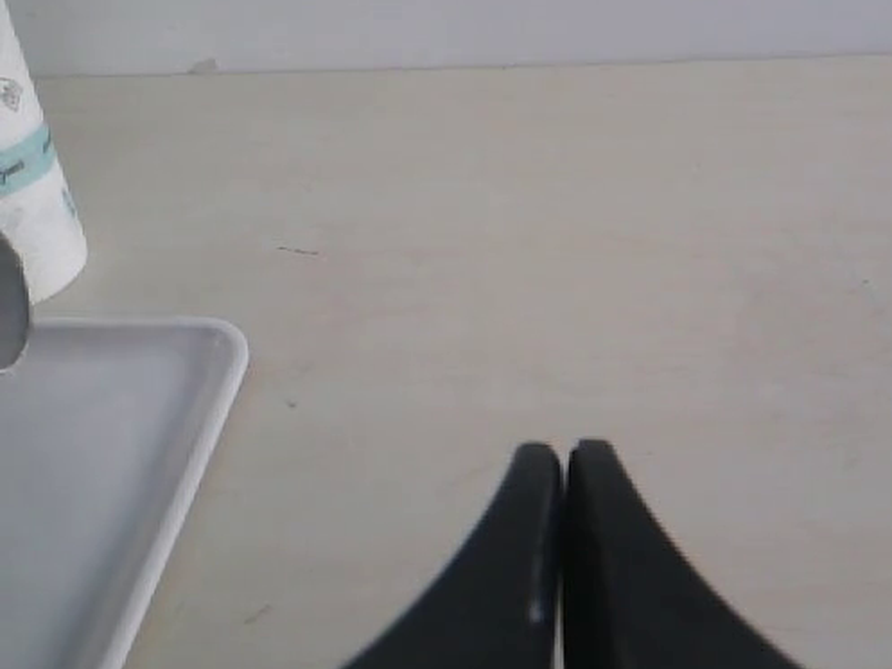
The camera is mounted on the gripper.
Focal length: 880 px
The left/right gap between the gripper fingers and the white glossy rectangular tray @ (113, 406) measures 18.2 centimeters left.
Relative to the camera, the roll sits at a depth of 41.4 centimeters.
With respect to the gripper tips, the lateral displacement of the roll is 24.1 centimeters left.
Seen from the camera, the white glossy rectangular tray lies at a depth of 36.2 centimeters.
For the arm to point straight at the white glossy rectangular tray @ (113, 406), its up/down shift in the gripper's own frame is 10.6 centimeters down.
